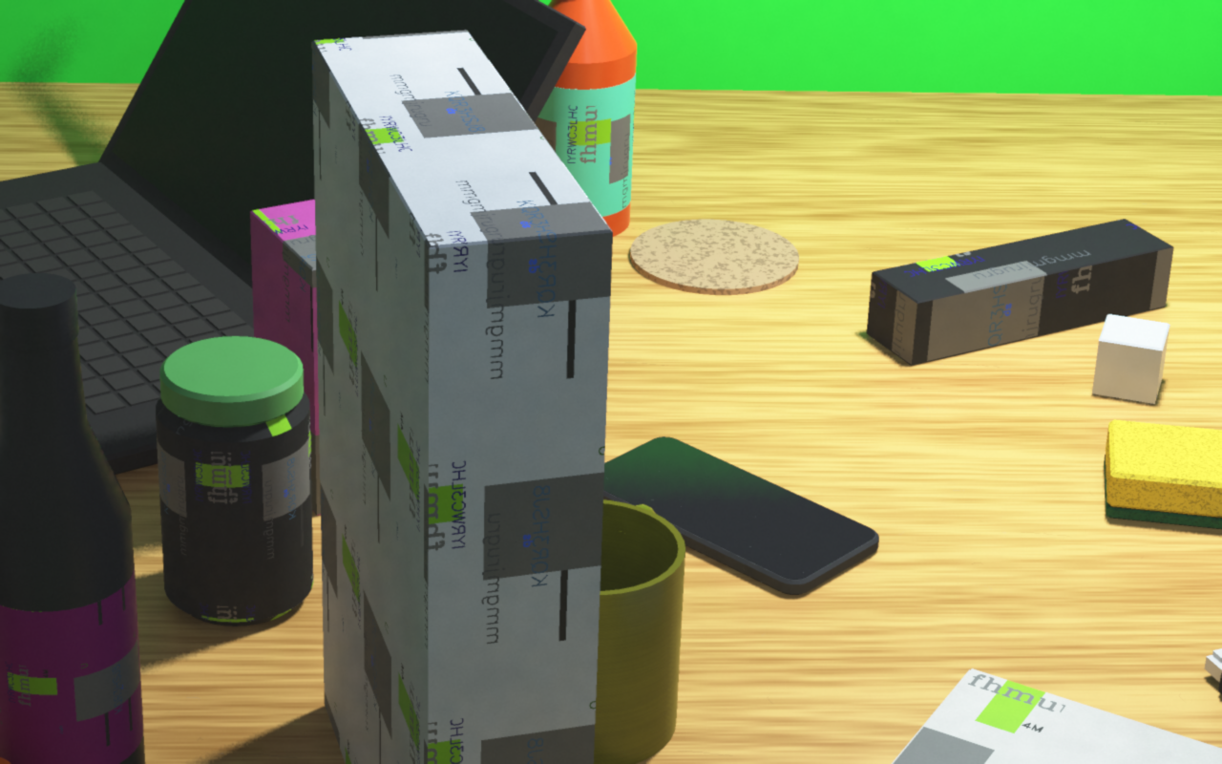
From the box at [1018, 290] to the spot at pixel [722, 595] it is 1.1 feet.
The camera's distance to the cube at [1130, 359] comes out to 4.6 feet.
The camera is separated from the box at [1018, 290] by 4.8 feet.
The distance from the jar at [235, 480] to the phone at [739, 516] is 0.8 feet.
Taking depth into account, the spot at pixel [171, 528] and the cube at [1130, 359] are 1.7 feet apart.
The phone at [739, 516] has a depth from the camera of 4.2 feet.
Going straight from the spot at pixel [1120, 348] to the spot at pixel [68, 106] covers 2.4 feet.
